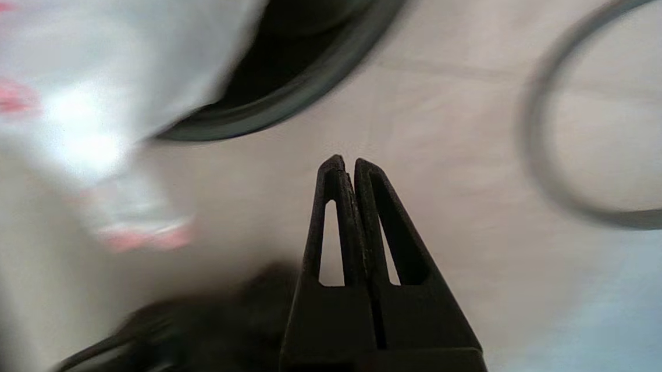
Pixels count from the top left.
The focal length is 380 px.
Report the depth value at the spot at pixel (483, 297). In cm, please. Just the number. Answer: 51.3
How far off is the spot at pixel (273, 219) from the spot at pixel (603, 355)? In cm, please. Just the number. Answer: 49.2
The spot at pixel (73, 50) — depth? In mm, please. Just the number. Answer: 155
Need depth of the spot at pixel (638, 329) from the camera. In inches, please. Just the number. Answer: 19.5
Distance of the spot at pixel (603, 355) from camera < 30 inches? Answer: Yes
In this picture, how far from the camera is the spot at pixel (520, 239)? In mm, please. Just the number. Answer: 466
